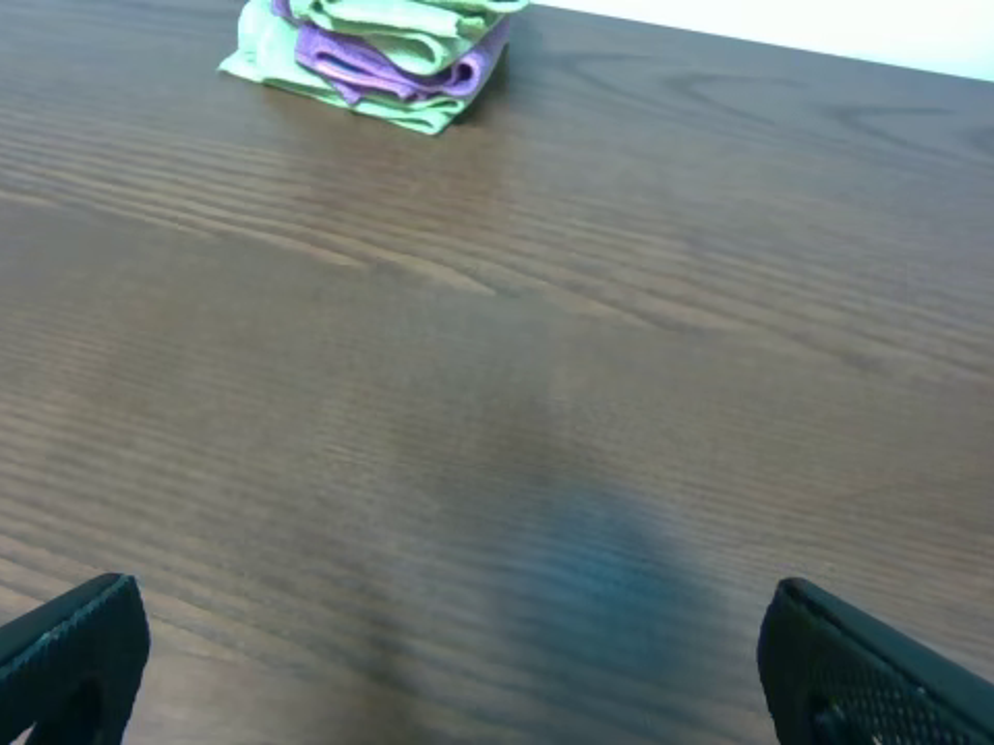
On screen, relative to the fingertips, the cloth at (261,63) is higher.
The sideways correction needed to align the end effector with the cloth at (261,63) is 5 in left.
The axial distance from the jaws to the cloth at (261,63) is 15 in.
